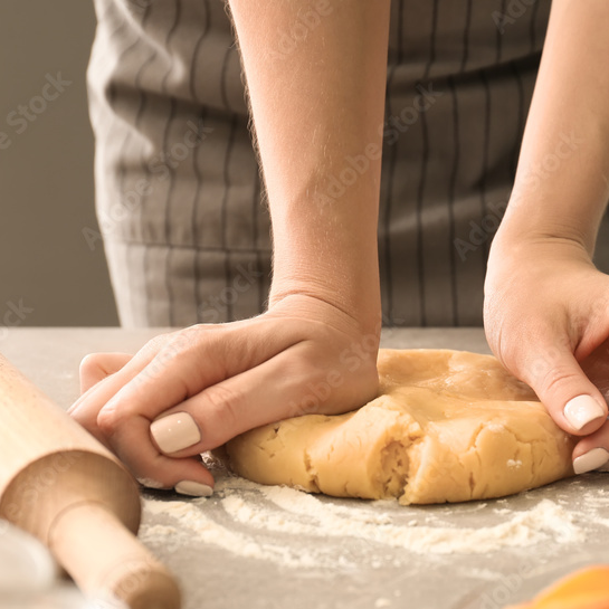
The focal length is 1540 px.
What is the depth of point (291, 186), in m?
0.824
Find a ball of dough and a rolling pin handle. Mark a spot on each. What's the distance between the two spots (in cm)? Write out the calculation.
Ball of dough: pixel (416, 437), depth ≈ 76.4 cm
Rolling pin handle: pixel (115, 565), depth ≈ 57.9 cm
Offset in the image plane ≈ 11.7 cm
Depth offset = 76.4 − 57.9 = 18.5 cm
Total distance = √(offset in the image plane² + depth offset²) = √(11.7² + 18.5²) = 21.9 cm
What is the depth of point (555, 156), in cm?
89.2
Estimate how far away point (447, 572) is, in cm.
67.4
